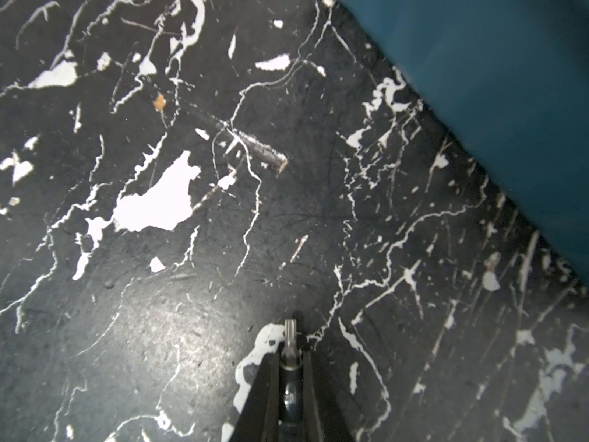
Operator: Roughly how far is the spot at pixel 518,209 from the spot at pixel 1,232 in the actual scene?
Robot: 22.0 cm.
Operator: Of the spot at pixel 235,40 and the spot at pixel 554,147, which one is farther from the camera?
Robot: The spot at pixel 235,40.
Operator: Estimate depth: the spot at pixel 1,232.
Robot: 10.6 cm.
Operator: How far is the spot at pixel 518,209 from where the picture was taken?
Robot: 10.2 cm.
